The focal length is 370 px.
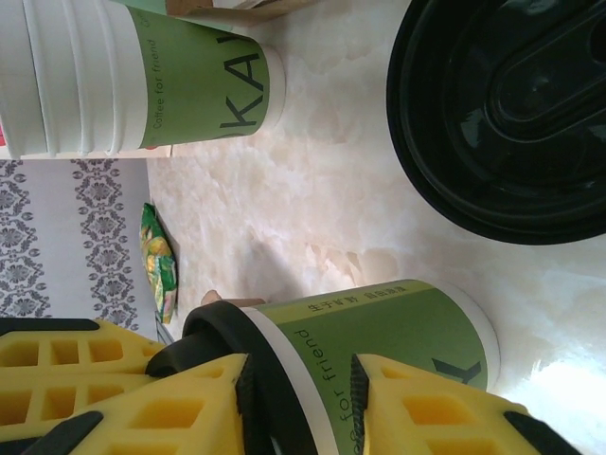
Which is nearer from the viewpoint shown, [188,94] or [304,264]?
[188,94]

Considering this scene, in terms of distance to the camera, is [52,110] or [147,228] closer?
[52,110]

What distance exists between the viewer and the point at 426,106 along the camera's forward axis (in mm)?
132

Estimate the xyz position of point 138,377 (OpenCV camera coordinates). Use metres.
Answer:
(-0.054, 0.048, 0.121)

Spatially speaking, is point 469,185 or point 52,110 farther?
point 52,110

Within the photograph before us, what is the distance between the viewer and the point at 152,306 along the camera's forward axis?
72.6 centimetres

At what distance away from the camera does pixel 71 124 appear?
0.183 m

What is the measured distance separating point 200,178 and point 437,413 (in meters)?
0.382

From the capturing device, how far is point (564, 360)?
0.134m

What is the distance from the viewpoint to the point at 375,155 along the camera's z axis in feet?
0.640

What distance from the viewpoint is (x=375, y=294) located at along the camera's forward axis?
0.480 ft

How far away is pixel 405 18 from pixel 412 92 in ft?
0.076

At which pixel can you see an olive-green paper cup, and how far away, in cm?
[379,328], 12.7 cm

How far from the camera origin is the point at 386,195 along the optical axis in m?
0.193

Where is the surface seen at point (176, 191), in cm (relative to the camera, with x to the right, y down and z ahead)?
(-16.7, -5.4, 49.2)

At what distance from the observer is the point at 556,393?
13.9 cm

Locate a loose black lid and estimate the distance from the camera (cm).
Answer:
(502, 114), 12.1 cm

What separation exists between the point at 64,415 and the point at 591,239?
0.567ft

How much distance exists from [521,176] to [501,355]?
0.079m
